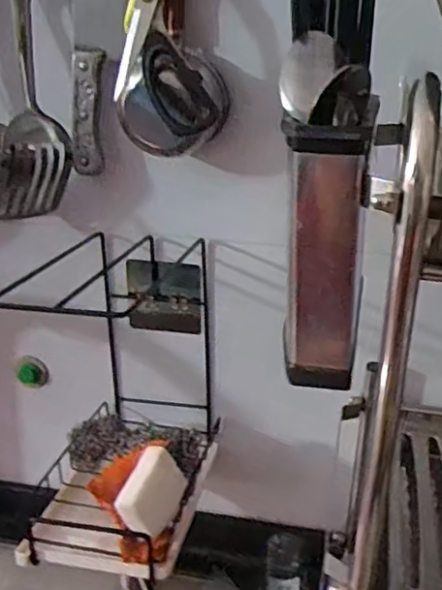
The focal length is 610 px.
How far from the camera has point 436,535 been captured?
0.467 m

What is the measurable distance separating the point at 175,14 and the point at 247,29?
6.5 cm

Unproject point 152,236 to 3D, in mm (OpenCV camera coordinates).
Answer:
(-69, -59, 621)

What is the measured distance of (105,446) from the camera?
60.9 centimetres

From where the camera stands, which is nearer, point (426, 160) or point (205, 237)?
point (426, 160)

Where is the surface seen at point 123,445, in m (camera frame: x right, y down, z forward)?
(-0.095, 0.147, 0.616)

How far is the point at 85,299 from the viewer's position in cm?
63.2

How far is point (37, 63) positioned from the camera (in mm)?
559

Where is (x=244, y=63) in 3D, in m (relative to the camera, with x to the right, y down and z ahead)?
(0.022, -0.212, 0.548)

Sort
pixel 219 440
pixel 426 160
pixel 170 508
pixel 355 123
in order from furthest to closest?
pixel 219 440, pixel 170 508, pixel 355 123, pixel 426 160

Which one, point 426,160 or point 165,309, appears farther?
point 165,309

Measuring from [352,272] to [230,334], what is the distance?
327 millimetres

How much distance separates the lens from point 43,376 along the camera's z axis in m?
0.734

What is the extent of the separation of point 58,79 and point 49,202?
0.120m

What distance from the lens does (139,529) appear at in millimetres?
520

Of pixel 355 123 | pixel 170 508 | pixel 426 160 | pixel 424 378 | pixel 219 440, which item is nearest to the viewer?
pixel 426 160

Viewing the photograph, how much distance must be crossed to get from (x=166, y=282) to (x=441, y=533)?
34.4 cm

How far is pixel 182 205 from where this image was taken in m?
0.601

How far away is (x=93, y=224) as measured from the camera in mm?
619

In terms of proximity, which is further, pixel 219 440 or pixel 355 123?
pixel 219 440

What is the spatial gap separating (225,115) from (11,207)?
0.224 m

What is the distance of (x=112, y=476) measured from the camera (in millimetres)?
584

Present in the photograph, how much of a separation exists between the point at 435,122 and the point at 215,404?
1.484 feet
